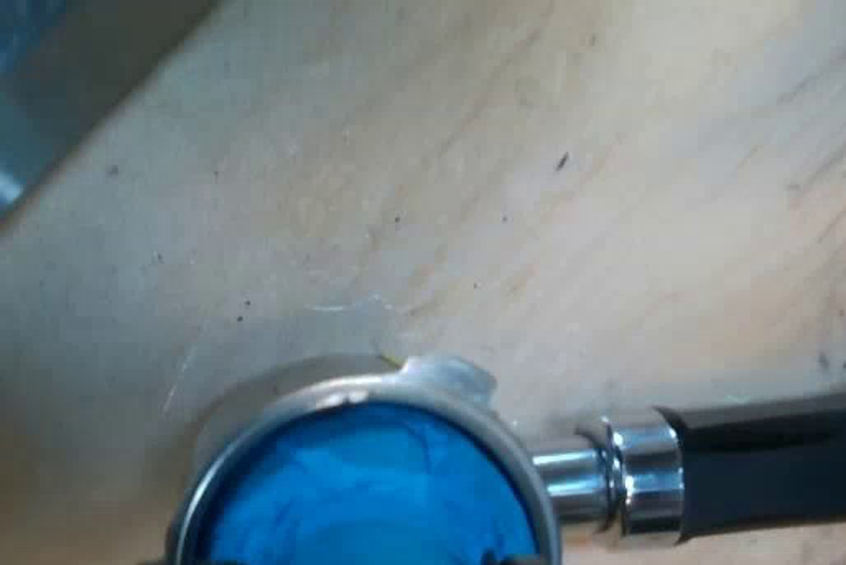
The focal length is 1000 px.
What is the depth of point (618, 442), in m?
0.173
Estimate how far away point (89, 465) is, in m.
0.179
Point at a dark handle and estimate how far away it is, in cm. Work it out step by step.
Position in the image: (766, 465)
Endpoints: (758, 405), (770, 526)
Size in pixels = sqrt((770 - 758)**2 + (526 - 405)**2) = 122 px
True size ~ 2.2 cm
Distance = focal length * true size / size in pixels = 1000 * 2.2 / 122 = 18.0 cm
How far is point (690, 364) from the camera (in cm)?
20.2
